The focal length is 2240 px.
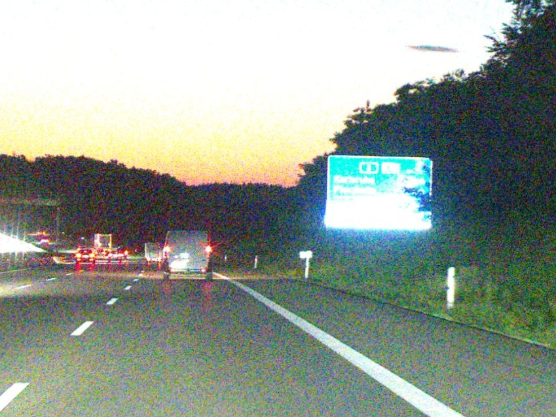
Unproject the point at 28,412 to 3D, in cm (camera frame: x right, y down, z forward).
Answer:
(-212, 172, 1899)

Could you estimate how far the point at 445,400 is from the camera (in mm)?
20883

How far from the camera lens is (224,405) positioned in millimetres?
19943

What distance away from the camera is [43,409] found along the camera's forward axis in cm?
1909

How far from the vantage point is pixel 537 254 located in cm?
6753

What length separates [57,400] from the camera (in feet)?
65.9

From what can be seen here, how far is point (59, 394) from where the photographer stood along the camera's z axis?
21087mm

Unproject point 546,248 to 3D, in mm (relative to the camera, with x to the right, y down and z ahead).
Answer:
(8112, 1206, 68076)

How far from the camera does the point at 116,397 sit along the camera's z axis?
2095 centimetres

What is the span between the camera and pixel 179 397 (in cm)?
2091

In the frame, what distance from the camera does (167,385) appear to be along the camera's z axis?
2239 cm

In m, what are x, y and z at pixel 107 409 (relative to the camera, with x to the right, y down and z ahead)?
(-1.47, 1.72, 19.27)
